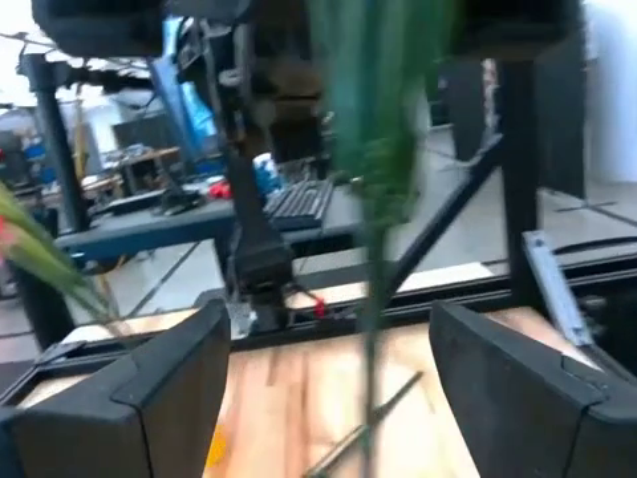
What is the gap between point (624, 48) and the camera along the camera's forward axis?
3.557 meters

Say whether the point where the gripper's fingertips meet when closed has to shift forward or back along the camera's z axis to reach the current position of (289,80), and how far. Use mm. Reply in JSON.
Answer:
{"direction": "forward", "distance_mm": 73}

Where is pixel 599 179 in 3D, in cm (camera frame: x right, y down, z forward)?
(247.2, -52.0, 392.2)

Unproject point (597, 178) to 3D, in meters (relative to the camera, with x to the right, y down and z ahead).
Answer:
(2.462, -0.532, 3.925)

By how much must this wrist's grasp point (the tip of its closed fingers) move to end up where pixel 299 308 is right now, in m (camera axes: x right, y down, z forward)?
(-0.034, 0.086, 0.541)

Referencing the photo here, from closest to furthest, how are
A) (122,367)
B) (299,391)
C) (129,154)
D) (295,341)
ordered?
(122,367) < (299,391) < (295,341) < (129,154)

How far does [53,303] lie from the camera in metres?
1.380

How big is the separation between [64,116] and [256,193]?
2.075 feet

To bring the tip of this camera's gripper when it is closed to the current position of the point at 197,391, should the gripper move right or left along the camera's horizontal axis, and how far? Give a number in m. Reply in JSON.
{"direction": "left", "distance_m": 0.026}

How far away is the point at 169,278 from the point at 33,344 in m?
1.128

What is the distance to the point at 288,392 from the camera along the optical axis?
50.6cm

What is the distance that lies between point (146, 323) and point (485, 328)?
0.759 metres

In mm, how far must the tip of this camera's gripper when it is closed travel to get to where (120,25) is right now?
121

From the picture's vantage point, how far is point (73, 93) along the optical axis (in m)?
0.927

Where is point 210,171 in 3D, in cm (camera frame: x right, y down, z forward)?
(-27.1, -16.7, 106.0)

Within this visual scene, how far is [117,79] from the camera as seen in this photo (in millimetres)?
1015

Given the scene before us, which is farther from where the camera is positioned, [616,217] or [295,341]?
[616,217]

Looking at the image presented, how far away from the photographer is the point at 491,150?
55.5cm

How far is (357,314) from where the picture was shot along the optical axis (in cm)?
61.9

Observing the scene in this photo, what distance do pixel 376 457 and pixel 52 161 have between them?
914mm

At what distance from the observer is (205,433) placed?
3.32 inches

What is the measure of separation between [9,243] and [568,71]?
4.144m

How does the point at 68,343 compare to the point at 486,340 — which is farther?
the point at 68,343

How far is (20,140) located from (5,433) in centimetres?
437.6

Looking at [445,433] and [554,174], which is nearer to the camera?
[445,433]

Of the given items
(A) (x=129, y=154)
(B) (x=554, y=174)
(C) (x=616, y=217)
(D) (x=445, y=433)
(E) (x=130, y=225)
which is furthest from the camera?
(A) (x=129, y=154)

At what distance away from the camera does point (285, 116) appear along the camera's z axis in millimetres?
221
